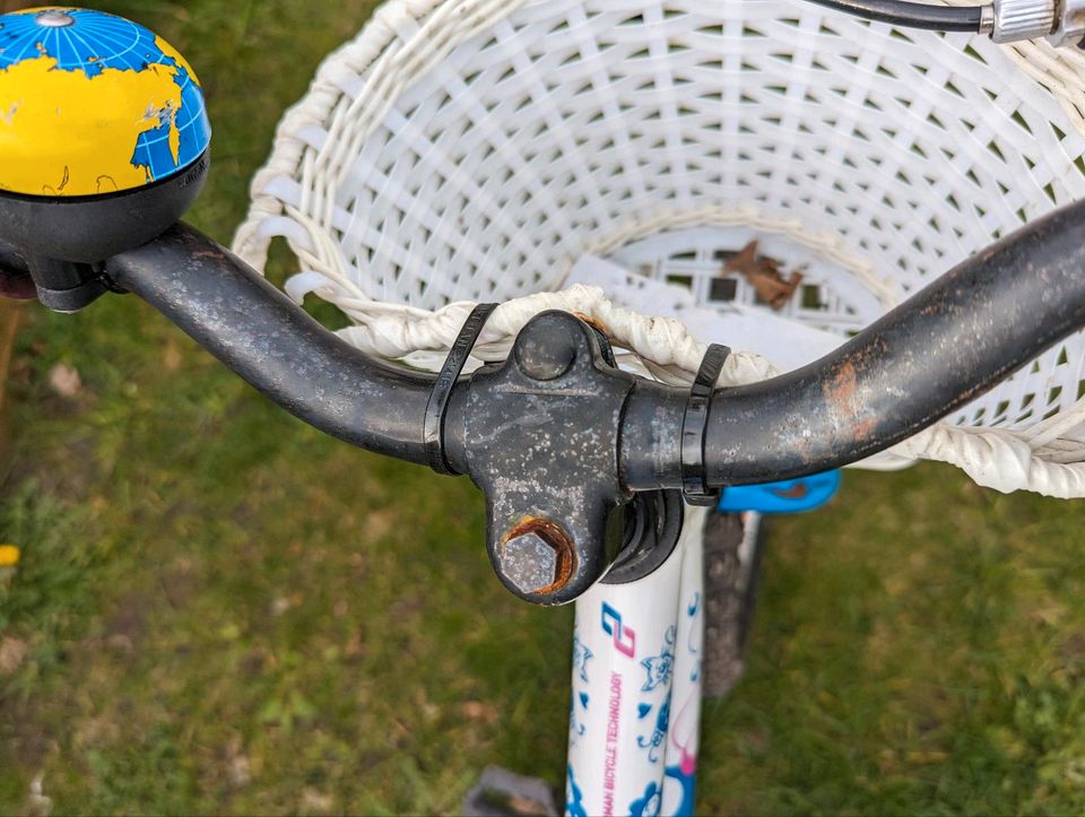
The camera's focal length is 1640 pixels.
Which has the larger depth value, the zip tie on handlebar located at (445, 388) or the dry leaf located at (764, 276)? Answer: Probably the dry leaf.
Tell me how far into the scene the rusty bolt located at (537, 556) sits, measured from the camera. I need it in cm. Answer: The rusty bolt located at (537, 556) sits about 35.6 centimetres away.
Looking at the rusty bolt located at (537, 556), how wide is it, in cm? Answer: About 1.6 centimetres.
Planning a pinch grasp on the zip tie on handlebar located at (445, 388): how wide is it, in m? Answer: Close to 0.004 metres.
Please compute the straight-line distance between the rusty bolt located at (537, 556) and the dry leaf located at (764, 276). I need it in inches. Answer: Looks like 12.7 inches.
